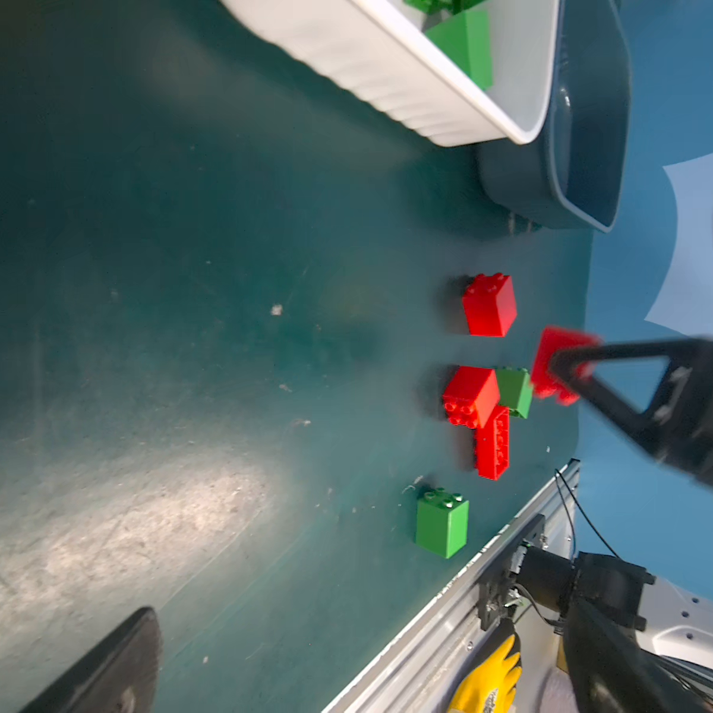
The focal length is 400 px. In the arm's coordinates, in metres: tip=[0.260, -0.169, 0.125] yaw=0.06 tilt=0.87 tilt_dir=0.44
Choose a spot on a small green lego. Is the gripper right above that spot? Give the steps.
Small green lego: pixel (442, 508)
Going straight down, the gripper lands at: (153, 482)
Offset right in the image ≈ 0.206 m
Offset up in the image ≈ -0.079 m
Image right, in the arm's axes = (cos(yaw), sin(yaw)) = (cos(0.06), sin(0.06)) = (0.998, 0.060)
Image up, in the arm's axes = (-sin(yaw), cos(yaw)) = (-0.060, 0.998)
Move = offset right · image right + offset up · image up = 0.206 · (0.998, 0.060) + (-0.079) · (-0.060, 0.998) = (0.210, -0.066) m
New position = tip + move = (0.260, -0.169) + (0.210, -0.066) = (0.470, -0.235) m
Length of the move = √(0.210² + (-0.066)²) = 0.220 m
Lined up (within 0.02 m)? 0.220 ≥ 0.02, so no
